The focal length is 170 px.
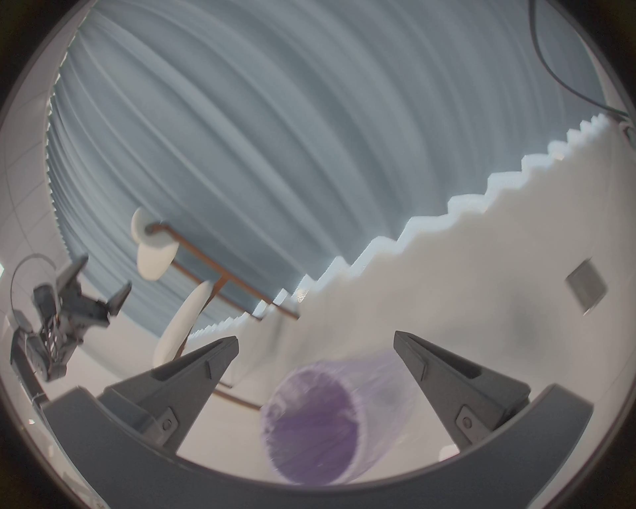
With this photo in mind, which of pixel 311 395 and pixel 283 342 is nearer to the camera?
pixel 311 395

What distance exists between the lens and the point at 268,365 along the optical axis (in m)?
0.690

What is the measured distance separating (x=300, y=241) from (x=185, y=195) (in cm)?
54.9

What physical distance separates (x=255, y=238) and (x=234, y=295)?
0.424 meters

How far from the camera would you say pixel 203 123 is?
1.450 feet

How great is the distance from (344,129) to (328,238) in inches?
14.82

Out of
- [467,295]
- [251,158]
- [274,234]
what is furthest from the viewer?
[274,234]

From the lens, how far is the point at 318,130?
1.420ft

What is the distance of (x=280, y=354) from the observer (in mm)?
696

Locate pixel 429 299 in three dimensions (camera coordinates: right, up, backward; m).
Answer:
(0.336, -0.131, -0.450)

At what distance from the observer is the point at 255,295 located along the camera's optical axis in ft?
2.264

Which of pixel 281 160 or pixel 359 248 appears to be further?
pixel 359 248

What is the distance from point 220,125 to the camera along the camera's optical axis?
40.9 cm

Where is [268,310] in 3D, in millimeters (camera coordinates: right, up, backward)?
(-306, -343, -1011)

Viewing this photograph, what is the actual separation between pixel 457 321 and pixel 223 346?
1.694 ft

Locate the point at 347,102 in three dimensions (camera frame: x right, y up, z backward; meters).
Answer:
(0.091, 0.459, -0.408)

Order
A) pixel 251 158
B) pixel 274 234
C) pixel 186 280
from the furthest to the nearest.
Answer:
1. pixel 186 280
2. pixel 274 234
3. pixel 251 158

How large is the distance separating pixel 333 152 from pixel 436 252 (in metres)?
0.482

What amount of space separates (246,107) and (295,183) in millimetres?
301

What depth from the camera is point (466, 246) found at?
455 millimetres

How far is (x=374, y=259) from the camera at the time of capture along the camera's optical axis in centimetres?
72.0

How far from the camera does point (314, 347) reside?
61.2cm

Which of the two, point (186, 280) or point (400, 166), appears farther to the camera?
point (186, 280)
